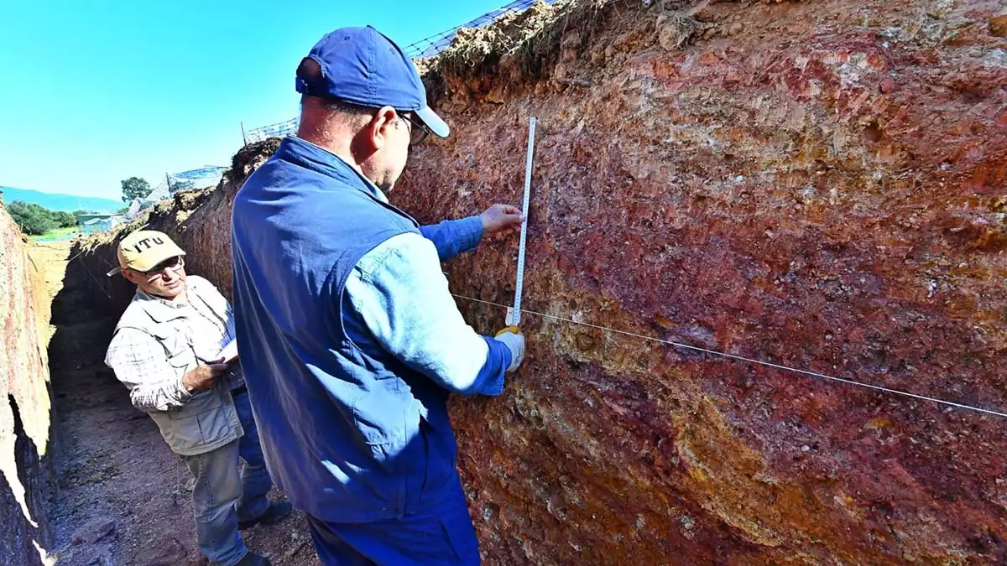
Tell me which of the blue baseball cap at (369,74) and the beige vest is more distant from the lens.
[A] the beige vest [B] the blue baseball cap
[A]

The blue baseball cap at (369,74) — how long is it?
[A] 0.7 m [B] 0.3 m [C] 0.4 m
[B]

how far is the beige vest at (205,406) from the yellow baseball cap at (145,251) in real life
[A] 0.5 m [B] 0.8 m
[A]

